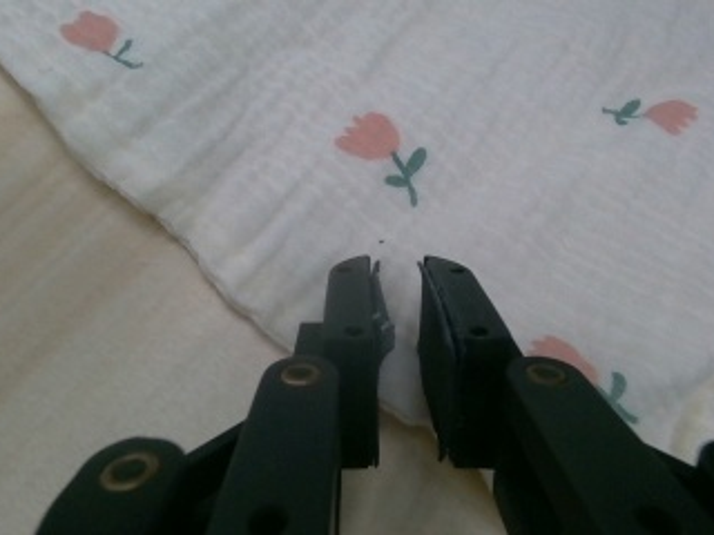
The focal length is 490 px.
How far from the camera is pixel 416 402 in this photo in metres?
0.095

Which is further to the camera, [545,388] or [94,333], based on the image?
[94,333]

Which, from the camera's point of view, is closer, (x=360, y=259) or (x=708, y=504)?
(x=708, y=504)

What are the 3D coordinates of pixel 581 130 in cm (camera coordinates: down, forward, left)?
(-4.2, 15.0, -6.9)

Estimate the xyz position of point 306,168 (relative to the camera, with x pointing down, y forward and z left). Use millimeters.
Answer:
(-24, 115, 12)

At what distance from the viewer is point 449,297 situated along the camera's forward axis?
0.084 meters

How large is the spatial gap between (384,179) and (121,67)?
8.0cm

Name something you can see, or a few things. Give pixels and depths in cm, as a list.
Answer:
- cloth (458, 146): 13.4 cm

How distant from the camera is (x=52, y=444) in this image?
0.312 ft

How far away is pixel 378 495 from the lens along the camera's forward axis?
0.335 feet

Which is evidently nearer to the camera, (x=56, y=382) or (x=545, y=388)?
(x=545, y=388)

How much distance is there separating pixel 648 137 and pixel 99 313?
0.165 metres

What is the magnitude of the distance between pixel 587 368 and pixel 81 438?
0.106 metres

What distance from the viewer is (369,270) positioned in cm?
9.4

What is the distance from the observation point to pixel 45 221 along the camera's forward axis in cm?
11.2

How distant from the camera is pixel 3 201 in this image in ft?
0.368

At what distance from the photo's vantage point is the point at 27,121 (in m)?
0.121

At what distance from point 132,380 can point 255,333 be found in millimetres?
28
